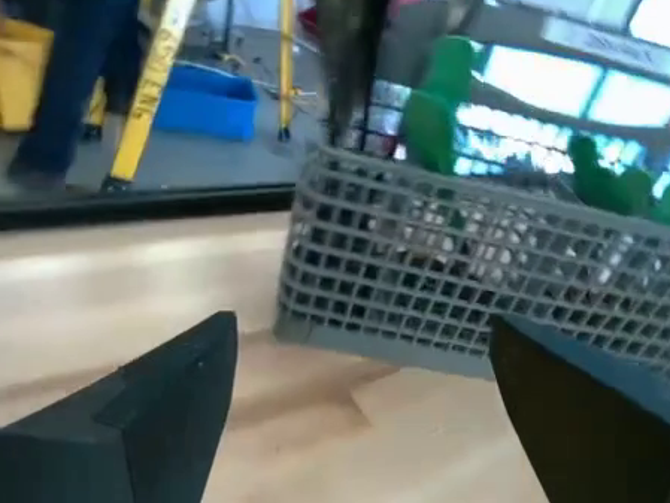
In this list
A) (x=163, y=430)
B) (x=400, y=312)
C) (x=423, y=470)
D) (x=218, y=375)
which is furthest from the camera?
(x=400, y=312)

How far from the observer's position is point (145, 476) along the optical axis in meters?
0.060

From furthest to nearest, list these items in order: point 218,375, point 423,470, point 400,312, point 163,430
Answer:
point 400,312 → point 423,470 → point 218,375 → point 163,430

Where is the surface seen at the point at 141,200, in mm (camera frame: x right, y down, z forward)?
(-156, -41, 380)

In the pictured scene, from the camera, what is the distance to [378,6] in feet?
0.811

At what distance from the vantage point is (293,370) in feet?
0.954

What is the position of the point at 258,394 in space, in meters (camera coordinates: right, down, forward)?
(-0.043, 0.080, 0.268)

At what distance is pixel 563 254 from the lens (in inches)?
10.99

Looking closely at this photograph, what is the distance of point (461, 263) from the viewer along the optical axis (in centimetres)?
28.4

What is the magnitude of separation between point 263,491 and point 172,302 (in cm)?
14.1

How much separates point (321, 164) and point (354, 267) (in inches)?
2.66

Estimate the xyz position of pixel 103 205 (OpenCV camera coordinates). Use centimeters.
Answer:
(-17.9, -3.6, 36.4)

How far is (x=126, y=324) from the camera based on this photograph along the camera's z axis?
285 millimetres

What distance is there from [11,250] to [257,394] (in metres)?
0.197

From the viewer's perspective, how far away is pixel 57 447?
4.2 cm

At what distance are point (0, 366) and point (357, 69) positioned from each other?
0.793 ft

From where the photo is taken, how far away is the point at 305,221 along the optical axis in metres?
0.267

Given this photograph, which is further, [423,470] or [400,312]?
[400,312]

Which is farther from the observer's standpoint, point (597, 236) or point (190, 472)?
point (597, 236)

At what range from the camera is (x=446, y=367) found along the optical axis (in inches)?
12.80

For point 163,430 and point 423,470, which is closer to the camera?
point 163,430

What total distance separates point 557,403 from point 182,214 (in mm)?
371

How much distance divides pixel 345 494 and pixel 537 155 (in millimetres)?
219
